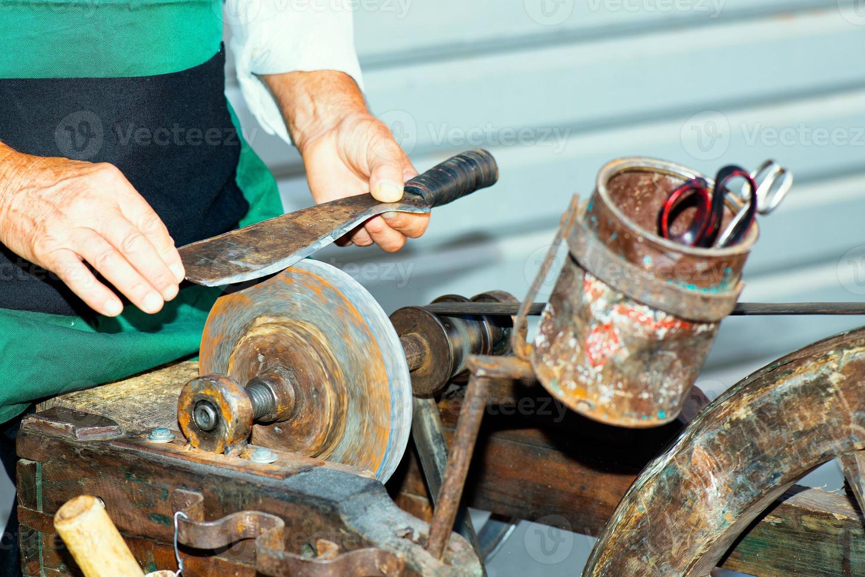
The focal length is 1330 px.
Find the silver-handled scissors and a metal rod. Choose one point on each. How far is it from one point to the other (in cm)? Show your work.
Silver-handled scissors: pixel (765, 195), depth ~ 85.9 cm
Metal rod: pixel (457, 464), depth ~ 92.5 cm
Gap across the image ~ 27.0 cm
Depth gap = 92.5 - 85.9 = 6.6 cm
Distance = sqrt(gap across the image**2 + depth gap**2) = sqrt(27.0**2 + 6.6**2) = 27.8 cm
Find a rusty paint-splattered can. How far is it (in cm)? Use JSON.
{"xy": [635, 300], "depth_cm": 85.1}
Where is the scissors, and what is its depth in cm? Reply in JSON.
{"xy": [708, 209], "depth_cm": 85.3}
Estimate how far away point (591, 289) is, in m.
0.869
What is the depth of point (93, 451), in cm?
106.6
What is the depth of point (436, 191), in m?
1.242
